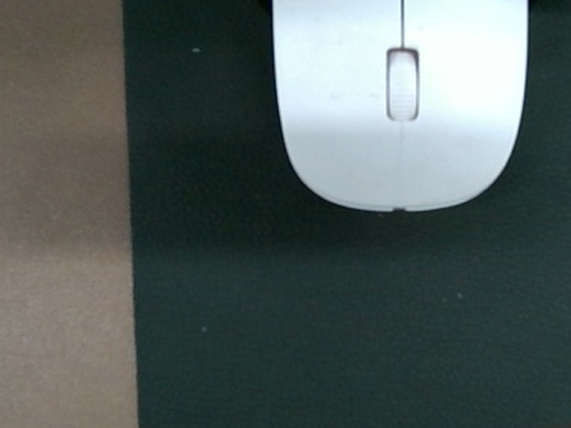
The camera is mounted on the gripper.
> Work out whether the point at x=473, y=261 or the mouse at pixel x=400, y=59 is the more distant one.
That's the point at x=473, y=261.
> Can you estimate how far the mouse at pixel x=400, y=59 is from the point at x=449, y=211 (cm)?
I get 4.4 centimetres.
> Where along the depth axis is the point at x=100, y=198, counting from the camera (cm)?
About 16.5 centimetres.
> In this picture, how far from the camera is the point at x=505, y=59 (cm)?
The camera is 12.2 centimetres from the point at x=505, y=59.
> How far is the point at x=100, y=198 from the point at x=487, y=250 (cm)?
approx 10.4 centimetres
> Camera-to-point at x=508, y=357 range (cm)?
I'd estimate 14.3 centimetres.
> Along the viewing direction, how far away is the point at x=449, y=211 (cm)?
Around 14.8 centimetres.
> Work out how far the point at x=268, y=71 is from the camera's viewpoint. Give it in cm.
About 15.8 centimetres from the camera.
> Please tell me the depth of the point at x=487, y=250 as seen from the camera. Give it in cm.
Roughly 14.6 centimetres.
